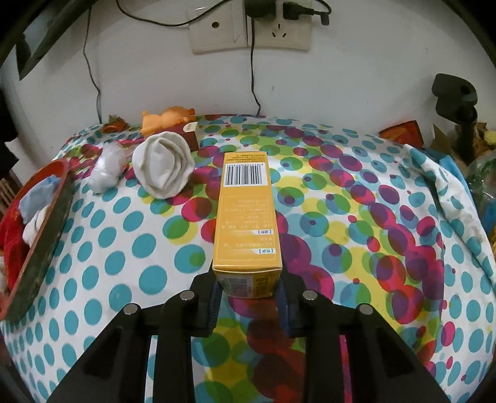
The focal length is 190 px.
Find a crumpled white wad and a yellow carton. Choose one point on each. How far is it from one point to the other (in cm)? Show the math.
Crumpled white wad: at (107, 169), depth: about 17.2 cm
Yellow carton: at (246, 217), depth: about 9.1 cm
Difference across the image: about 16.9 cm
Depth difference = 17.2 - 9.1 = 8.1 cm
Straight-line distance = sqrt(difference across the image^2 + depth difference^2) = sqrt(16.9^2 + 8.1^2) = 18.7 cm
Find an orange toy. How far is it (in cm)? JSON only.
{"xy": [167, 119], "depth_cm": 22.3}
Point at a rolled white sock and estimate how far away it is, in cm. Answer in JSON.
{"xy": [164, 164], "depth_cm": 15.4}
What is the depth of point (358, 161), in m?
0.199
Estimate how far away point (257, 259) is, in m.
0.078
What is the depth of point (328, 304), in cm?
6.6
